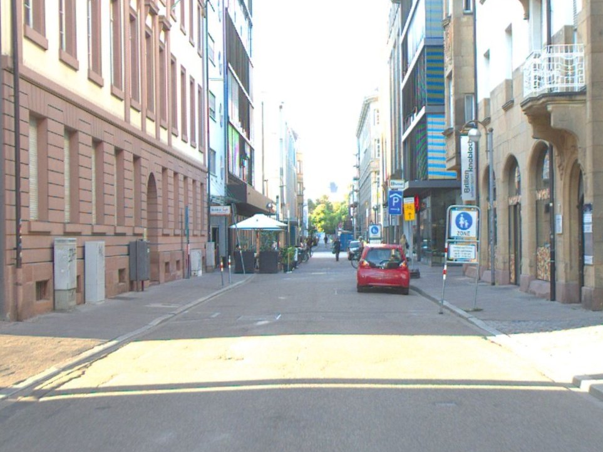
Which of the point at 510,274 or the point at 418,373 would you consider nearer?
the point at 418,373

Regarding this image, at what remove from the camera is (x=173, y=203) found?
3903 cm

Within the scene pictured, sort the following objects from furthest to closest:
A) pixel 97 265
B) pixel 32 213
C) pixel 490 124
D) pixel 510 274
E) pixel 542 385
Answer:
pixel 490 124 > pixel 510 274 > pixel 97 265 > pixel 32 213 > pixel 542 385

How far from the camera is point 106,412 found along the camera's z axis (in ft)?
32.2

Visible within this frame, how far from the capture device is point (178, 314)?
76.6 ft

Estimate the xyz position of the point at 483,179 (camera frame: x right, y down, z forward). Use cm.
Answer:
(625, -151, 3441)

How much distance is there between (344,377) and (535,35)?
635 inches

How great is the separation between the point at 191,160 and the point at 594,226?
86.5ft

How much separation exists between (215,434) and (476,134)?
23.6 metres

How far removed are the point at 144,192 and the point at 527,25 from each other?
44.7 ft

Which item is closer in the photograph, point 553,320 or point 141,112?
point 553,320

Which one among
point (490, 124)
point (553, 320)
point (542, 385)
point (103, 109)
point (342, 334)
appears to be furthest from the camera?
point (490, 124)

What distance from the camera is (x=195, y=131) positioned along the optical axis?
46.5m

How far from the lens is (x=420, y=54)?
5358 centimetres

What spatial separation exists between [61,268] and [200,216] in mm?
25005

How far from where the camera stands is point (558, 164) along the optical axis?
22992 millimetres

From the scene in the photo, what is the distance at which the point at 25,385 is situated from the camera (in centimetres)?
1204

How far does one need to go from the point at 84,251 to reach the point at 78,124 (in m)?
2.95

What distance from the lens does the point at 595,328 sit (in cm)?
1658

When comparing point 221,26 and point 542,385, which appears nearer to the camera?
point 542,385

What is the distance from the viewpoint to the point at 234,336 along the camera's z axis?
1709 centimetres

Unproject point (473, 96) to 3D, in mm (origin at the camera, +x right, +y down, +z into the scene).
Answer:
(6133, -4433, 35979)

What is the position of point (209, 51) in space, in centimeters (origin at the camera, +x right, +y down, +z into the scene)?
(-474, -855, 5238)
